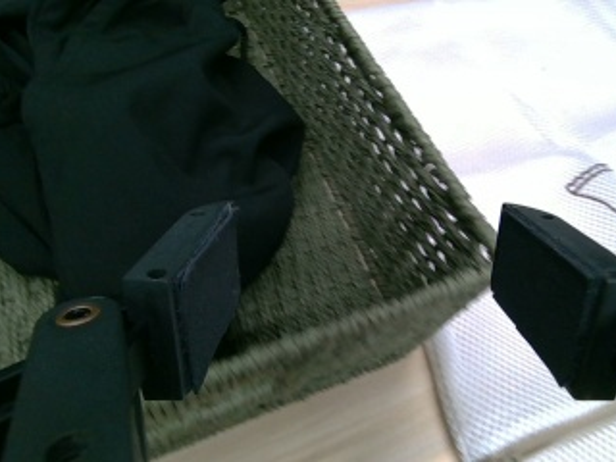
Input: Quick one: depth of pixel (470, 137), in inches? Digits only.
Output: 13.0
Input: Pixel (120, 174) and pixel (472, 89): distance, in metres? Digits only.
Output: 0.298
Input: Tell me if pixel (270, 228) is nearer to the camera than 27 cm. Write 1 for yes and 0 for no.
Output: 1
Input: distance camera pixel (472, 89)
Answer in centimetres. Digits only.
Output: 35.9
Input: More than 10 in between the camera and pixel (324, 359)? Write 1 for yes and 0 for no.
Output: 0
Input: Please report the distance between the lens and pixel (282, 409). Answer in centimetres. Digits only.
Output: 23.0
